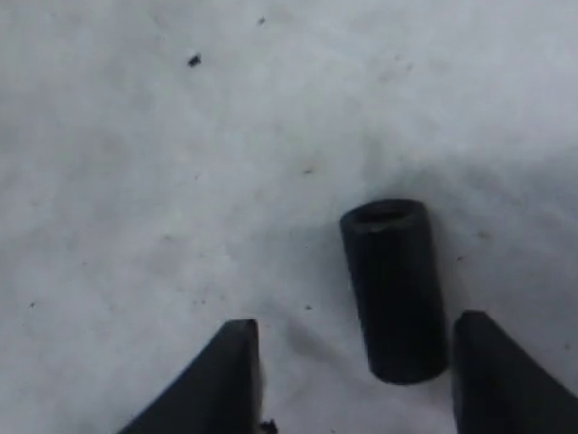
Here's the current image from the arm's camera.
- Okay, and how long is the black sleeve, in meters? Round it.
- 0.04 m
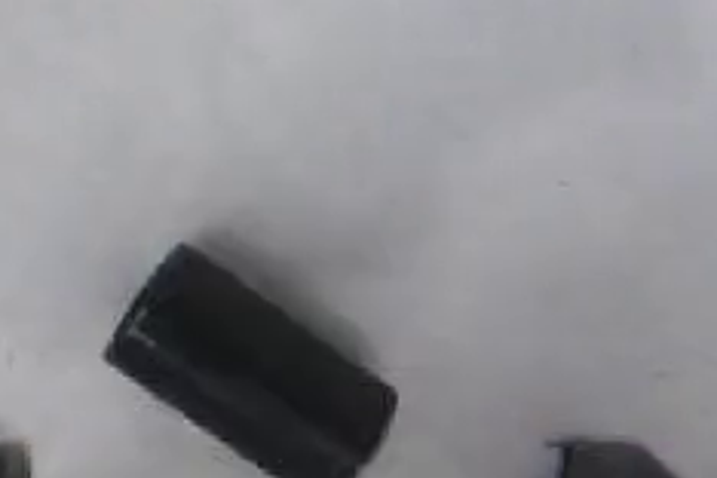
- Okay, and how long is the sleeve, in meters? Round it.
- 0.03 m
